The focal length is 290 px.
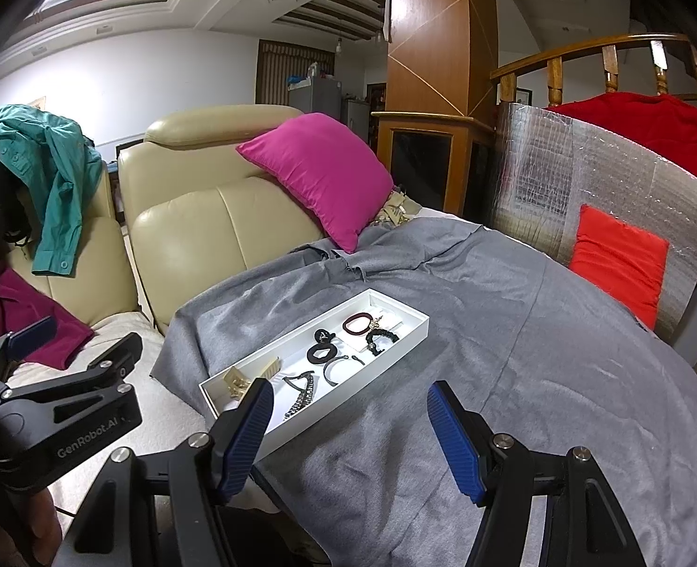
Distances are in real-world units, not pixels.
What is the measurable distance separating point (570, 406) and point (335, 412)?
1.231 feet

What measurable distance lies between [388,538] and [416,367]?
0.828 feet

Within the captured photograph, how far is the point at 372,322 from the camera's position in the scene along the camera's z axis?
481 millimetres

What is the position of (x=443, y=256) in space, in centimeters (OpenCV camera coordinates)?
(25.6, -7.6, 75.2)

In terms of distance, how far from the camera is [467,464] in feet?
0.256

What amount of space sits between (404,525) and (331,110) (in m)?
4.717

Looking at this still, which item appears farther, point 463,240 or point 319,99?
point 319,99

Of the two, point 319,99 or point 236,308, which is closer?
point 236,308

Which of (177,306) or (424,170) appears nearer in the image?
(177,306)

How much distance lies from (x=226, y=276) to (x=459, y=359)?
1.630 feet

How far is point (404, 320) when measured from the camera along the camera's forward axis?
0.485 m

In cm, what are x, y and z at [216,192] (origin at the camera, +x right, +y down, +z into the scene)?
(-32.2, -22.7, 63.1)

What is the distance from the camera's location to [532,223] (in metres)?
1.010

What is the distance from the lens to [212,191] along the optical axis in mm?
628

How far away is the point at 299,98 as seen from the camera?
3783 mm

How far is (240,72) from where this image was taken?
322.9cm

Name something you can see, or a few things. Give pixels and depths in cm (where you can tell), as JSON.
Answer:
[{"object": "pink pillow", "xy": [319, 173], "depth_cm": 66.0}, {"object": "beige sofa", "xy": [201, 220], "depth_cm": 58.6}, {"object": "white tray", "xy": [392, 348], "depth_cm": 39.5}, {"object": "gray cloth", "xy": [553, 360], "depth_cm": 43.0}, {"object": "red cushion", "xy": [616, 262]}, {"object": "silver panel", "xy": [577, 173], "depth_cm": 78.1}]

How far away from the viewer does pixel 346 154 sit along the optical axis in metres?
0.737
